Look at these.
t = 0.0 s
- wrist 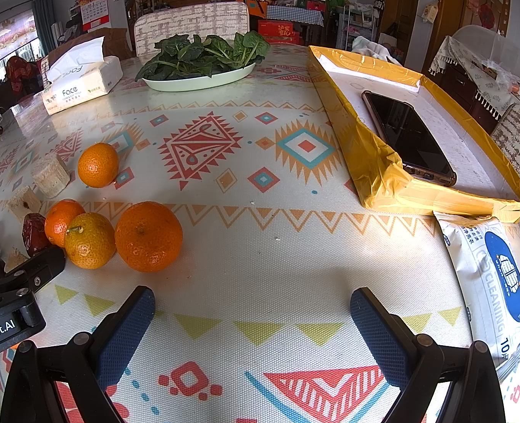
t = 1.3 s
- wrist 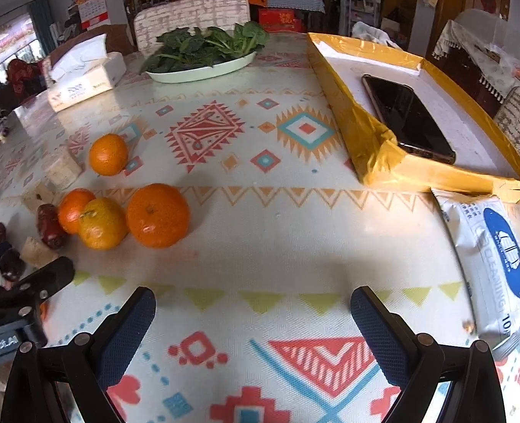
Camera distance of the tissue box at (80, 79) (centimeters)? 26.1
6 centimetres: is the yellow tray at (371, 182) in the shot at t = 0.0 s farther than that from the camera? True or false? true
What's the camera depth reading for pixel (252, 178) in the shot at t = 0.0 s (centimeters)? 16.7
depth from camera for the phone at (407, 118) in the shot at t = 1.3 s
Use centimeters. 19.5
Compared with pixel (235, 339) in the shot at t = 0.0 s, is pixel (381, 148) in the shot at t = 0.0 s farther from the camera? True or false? true
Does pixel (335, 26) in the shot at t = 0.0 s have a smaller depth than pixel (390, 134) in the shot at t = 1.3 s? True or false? false
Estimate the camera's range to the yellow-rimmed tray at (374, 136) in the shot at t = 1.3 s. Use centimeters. 13.0
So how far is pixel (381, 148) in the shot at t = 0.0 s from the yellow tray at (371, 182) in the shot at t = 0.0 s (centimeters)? 2.3
